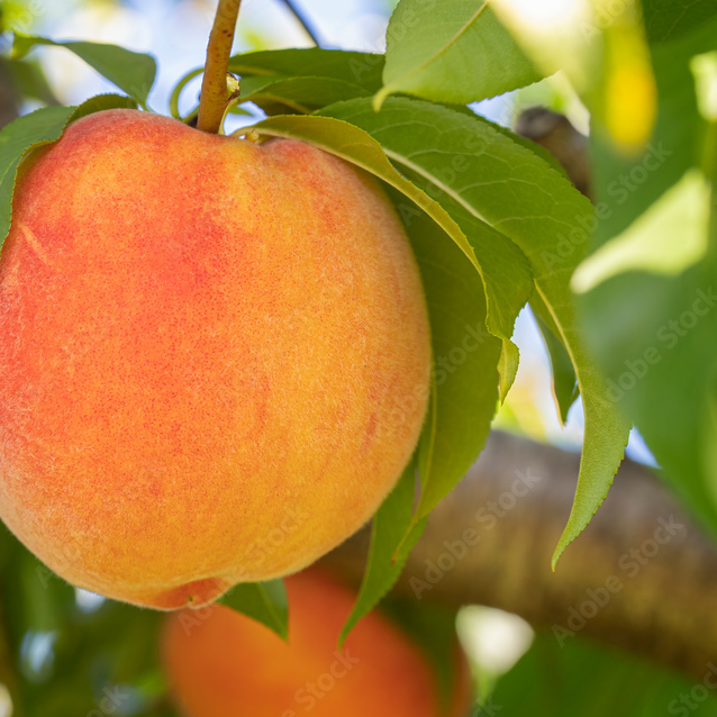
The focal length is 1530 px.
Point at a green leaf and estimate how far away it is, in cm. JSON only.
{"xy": [525, 221], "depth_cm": 22.6}
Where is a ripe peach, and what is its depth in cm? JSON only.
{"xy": [188, 356], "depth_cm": 22.2}
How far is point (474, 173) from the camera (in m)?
0.229
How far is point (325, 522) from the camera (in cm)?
23.3
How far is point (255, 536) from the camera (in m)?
0.231
